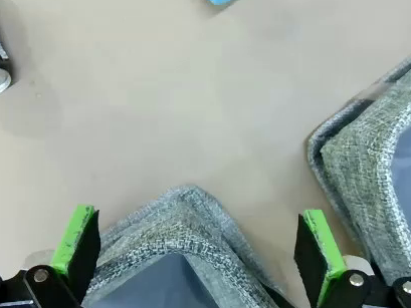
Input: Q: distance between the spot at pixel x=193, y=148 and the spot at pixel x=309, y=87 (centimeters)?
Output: roughly 9.2 cm
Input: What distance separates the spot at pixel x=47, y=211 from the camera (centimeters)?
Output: roughly 25.7 cm
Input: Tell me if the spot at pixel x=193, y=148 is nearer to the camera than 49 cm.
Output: yes
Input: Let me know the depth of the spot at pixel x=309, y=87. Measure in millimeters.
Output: roughly 246 mm
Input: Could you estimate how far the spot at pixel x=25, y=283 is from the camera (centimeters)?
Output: roughly 9.4 cm
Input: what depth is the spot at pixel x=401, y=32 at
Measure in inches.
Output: roughly 9.5 in
